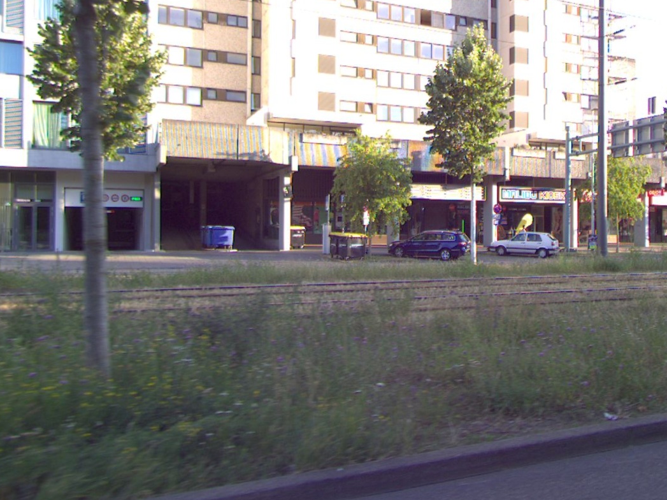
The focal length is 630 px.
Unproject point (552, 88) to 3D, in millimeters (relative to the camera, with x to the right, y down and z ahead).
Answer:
(19955, -14096, 54839)

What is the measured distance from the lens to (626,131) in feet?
110

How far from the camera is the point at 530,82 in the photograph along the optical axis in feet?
177

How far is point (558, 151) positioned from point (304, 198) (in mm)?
18148

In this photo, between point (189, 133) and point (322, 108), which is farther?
point (322, 108)

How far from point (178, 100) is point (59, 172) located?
1329 centimetres

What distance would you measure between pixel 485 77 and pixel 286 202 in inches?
847

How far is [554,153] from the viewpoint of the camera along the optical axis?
42.6 metres

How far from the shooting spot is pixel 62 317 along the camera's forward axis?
645 centimetres

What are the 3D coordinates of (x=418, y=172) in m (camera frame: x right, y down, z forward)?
(6.49, -5.62, 46.86)

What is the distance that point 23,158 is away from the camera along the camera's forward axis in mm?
32906

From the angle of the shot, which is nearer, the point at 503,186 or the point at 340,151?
the point at 340,151

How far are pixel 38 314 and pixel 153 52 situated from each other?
9213mm

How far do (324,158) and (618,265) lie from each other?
71.3 feet

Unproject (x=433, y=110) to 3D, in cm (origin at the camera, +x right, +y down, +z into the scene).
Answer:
(291, -387, 1772)

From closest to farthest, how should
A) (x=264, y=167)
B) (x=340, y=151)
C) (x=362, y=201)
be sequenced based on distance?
(x=340, y=151)
(x=362, y=201)
(x=264, y=167)

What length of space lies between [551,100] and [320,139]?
92.7 feet

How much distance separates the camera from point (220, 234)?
3692 cm

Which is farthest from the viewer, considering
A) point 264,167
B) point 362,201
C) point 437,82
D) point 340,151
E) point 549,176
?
point 549,176

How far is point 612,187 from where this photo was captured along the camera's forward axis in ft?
121

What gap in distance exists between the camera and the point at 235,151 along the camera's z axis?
33438 millimetres

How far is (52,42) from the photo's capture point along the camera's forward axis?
13695 mm

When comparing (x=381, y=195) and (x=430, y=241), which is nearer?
(x=381, y=195)
